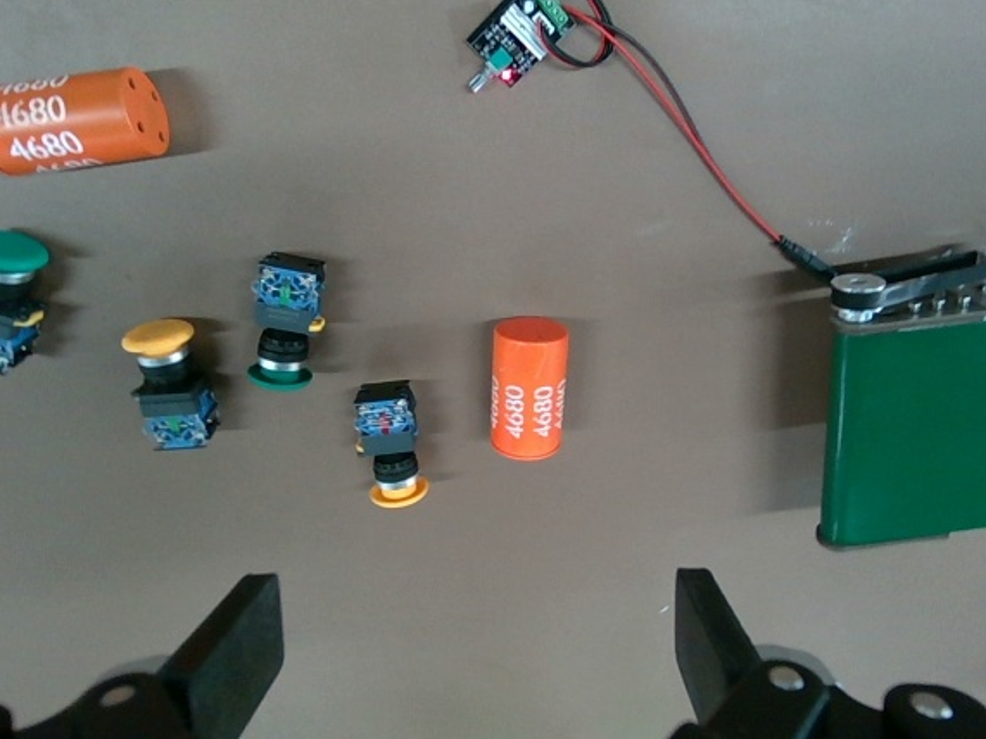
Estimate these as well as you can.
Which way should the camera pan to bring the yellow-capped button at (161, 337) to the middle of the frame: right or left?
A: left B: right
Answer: A
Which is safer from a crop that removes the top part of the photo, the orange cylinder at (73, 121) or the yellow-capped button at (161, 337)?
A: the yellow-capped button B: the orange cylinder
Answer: A
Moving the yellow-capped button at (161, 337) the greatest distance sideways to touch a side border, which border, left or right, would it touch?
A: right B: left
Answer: A
